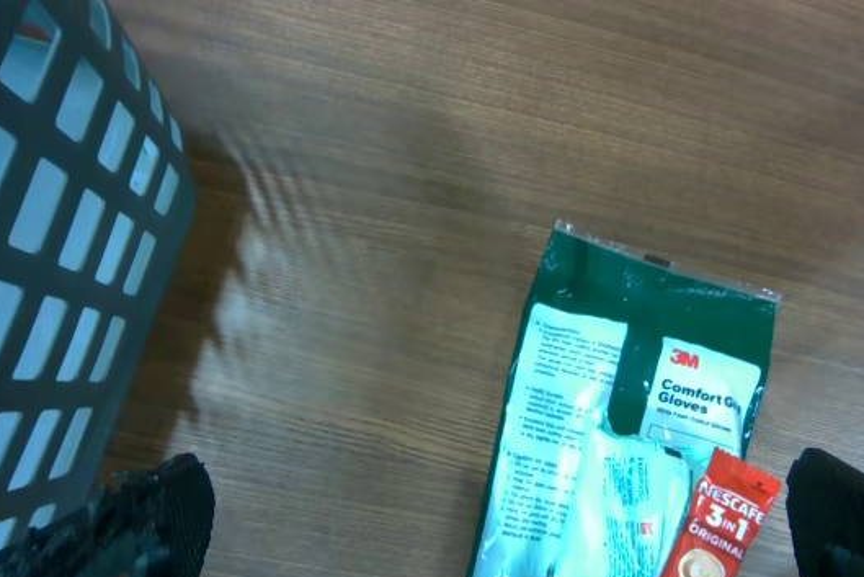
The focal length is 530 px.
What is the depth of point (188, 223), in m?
0.270
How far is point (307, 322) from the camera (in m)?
0.276
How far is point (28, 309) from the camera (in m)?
0.158
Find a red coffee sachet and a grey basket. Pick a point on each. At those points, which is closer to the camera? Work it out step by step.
Red coffee sachet: at (717, 523), depth ≈ 22.9 cm
Grey basket: at (71, 246), depth ≈ 17.2 cm
Compare the depths: 17.2 < 22.9
Closer to the camera: grey basket
